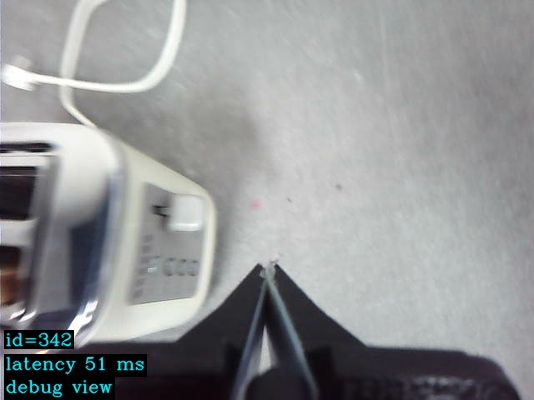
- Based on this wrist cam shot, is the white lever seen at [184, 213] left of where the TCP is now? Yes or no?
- Yes
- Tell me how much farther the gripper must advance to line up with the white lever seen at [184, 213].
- I'd say 130 mm.
